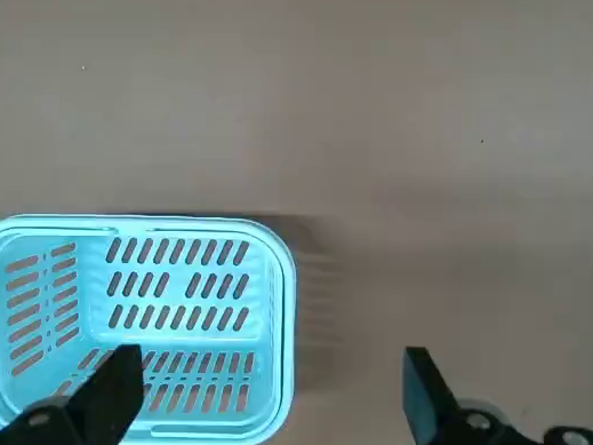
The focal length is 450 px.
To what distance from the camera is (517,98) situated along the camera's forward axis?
1.890ft

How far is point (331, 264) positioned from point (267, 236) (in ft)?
0.67

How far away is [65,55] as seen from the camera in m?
0.57

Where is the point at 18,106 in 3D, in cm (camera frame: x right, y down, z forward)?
(-36.7, -15.3, 57.9)

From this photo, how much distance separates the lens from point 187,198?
1.957 feet

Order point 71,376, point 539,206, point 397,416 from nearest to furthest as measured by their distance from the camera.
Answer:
point 71,376 → point 539,206 → point 397,416

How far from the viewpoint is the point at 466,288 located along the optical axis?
24.21 inches

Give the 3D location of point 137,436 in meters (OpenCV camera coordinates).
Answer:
(-0.163, 0.219, 0.459)

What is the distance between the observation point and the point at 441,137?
584 millimetres

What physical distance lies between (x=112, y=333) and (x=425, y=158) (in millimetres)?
495

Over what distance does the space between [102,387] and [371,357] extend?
0.56 m

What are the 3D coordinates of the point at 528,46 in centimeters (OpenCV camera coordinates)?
(30.3, -23.0, 56.6)

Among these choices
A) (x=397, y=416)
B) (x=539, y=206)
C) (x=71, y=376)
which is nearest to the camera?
(x=71, y=376)

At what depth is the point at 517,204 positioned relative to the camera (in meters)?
0.60

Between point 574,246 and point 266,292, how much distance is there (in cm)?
42.8

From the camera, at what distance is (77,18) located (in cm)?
56.2

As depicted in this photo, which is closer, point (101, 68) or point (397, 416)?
point (101, 68)

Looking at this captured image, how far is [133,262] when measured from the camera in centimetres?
61.0

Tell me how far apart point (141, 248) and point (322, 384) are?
0.32 meters

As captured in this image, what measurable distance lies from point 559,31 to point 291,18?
13.70 inches

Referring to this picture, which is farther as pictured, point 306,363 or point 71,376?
point 306,363

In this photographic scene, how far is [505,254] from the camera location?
1.993 feet
